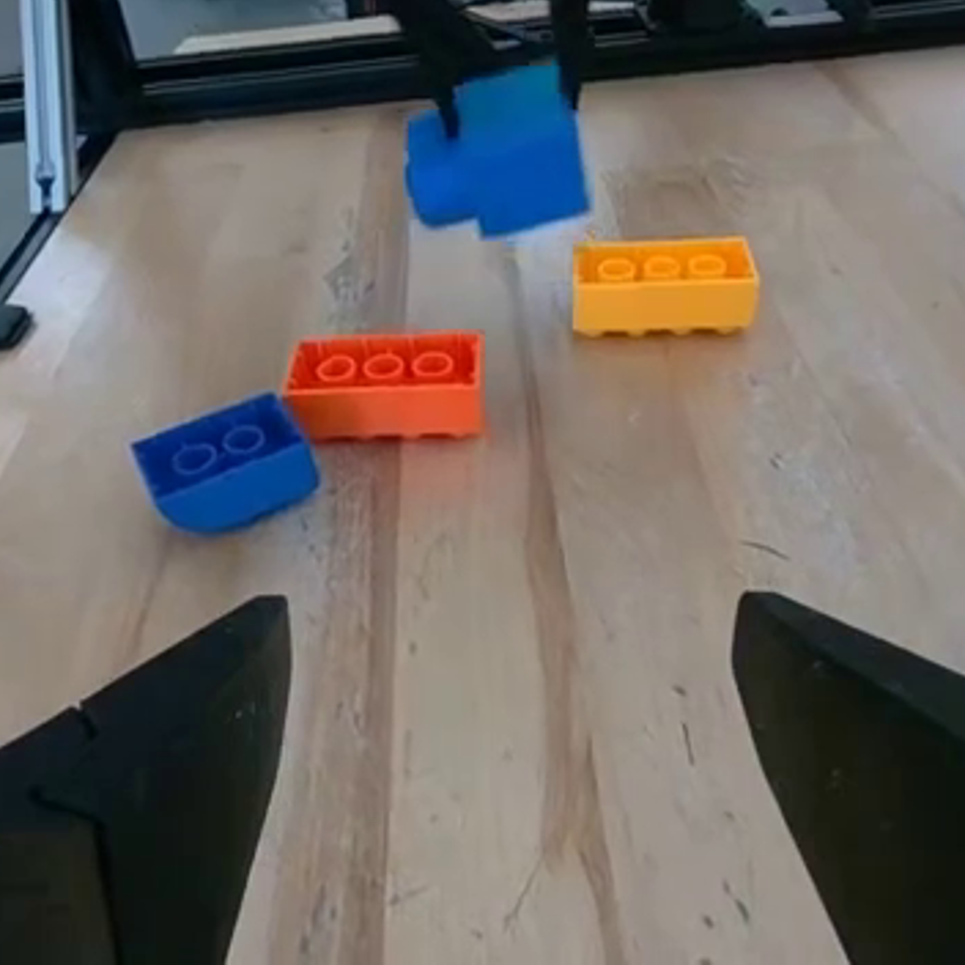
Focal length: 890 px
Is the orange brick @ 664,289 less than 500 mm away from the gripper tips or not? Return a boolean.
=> true
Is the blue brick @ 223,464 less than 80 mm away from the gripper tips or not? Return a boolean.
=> false
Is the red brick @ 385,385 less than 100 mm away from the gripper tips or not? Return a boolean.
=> false
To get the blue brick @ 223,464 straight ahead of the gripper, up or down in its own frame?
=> down
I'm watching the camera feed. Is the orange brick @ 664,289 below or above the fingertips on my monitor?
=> above
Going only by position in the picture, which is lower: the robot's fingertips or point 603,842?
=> point 603,842
